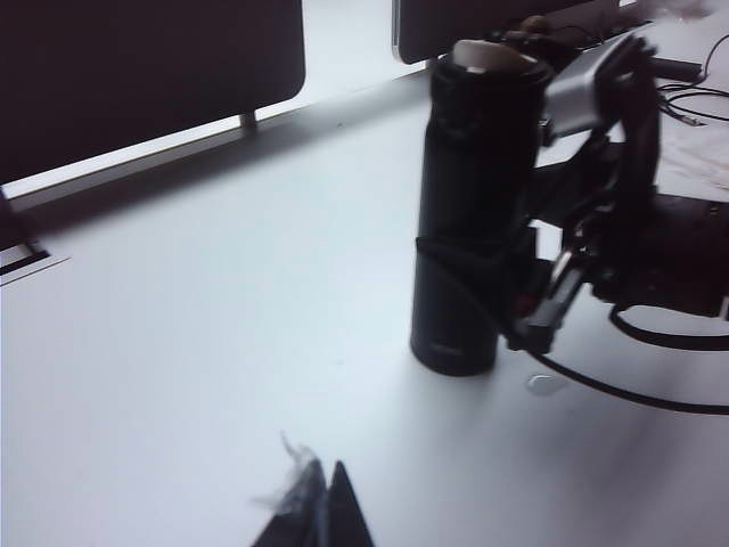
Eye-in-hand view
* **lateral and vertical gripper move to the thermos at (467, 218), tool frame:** 60mm to the right and 35mm down.
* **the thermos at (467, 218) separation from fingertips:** 219mm.
